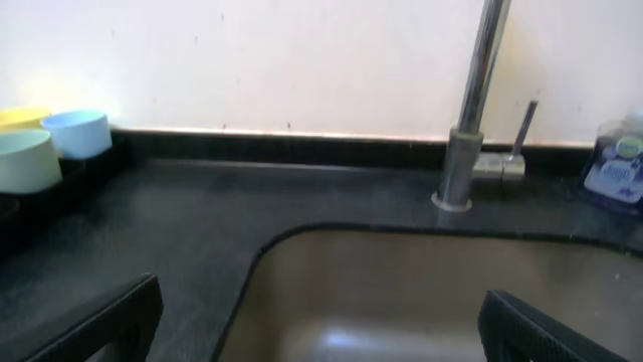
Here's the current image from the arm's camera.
Which way should I jog the tool to line it up with the green cup seen at (29, 162), left or right? Don't guess: give none if it isn't shown.
left

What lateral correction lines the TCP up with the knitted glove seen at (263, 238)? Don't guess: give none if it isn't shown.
none

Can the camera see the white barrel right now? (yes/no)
no

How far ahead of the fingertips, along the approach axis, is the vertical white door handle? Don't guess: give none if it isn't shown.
none

